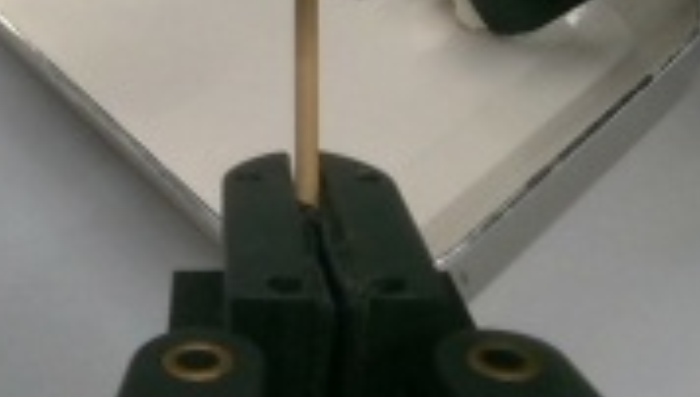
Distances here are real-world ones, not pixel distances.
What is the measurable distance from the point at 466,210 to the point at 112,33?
0.09 m

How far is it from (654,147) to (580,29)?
38mm

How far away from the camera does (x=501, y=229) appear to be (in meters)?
0.19

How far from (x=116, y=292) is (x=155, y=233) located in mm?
16

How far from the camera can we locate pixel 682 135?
8.63 inches

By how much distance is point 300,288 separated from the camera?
0.267 ft

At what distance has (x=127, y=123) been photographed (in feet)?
0.59

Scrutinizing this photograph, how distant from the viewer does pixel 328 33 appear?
8.34 inches

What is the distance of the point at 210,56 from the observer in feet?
0.65

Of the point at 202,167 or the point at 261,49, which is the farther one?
the point at 261,49

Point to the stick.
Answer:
(304, 1)

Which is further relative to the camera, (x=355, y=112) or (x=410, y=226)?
(x=355, y=112)

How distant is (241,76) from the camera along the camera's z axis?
7.72 inches

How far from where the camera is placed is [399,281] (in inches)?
3.24

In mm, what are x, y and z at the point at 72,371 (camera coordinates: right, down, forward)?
(-49, 30, 145)

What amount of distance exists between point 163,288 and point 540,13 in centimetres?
11.4

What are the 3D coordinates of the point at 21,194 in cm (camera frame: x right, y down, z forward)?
(-6.6, -0.1, 16.5)

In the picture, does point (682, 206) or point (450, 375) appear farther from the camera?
point (682, 206)
